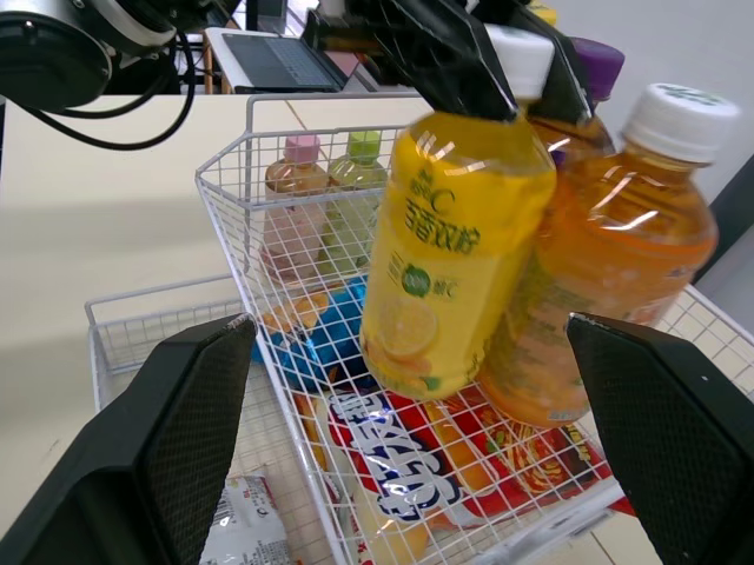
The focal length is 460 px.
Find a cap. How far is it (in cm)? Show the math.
Pixel: (679, 123)
Edges: (636, 104), (726, 139)
Size in pixels = sqrt((726 - 636)^2 + (139 - 104)^2) = 97 px
True size: about 3.5 cm
Distance from the camera = focal length * true size / size in pixels = 460 * 3.5 / 97 = 16.6 cm
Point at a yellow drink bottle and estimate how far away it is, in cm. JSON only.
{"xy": [473, 181], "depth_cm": 14.9}
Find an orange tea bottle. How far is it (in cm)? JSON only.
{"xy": [627, 234], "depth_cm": 16.9}
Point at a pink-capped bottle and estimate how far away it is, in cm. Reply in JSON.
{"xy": [295, 179], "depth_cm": 41.5}
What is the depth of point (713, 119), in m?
0.153
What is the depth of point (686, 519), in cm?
6.6
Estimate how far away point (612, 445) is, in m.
0.086
